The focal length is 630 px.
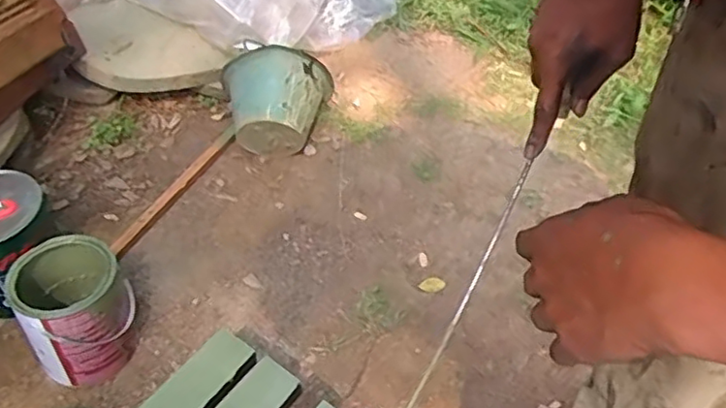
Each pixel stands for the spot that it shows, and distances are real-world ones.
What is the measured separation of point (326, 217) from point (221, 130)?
1.243 feet

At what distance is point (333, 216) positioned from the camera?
52.06 inches

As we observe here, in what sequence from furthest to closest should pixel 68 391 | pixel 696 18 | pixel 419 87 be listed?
pixel 419 87 > pixel 68 391 > pixel 696 18

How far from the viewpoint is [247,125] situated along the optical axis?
4.405ft

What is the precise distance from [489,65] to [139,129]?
3.119 feet

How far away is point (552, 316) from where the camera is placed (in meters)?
0.374

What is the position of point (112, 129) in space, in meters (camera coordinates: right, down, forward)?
(-0.594, -0.177, 1.456)

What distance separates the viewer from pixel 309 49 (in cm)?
174.9

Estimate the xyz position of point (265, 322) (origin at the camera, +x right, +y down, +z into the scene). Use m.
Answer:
(-0.177, 0.212, 1.127)

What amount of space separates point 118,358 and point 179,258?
24.7cm

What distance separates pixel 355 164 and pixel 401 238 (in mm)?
245

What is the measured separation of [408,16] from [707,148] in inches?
60.87

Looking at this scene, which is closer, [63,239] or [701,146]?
[701,146]

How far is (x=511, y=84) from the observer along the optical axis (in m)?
1.691

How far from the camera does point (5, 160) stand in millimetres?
1182

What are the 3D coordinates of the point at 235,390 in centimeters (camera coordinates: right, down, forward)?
(-14.8, 21.5, 72.1)

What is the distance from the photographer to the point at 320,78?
4.701 feet

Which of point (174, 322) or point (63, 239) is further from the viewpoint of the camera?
point (174, 322)

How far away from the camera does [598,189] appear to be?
57.77 inches

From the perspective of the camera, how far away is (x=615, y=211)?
0.349 meters

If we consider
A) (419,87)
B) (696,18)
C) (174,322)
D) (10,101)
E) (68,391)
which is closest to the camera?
(696,18)

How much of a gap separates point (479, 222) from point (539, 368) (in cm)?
35.9

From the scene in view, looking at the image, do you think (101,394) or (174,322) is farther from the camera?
(174,322)
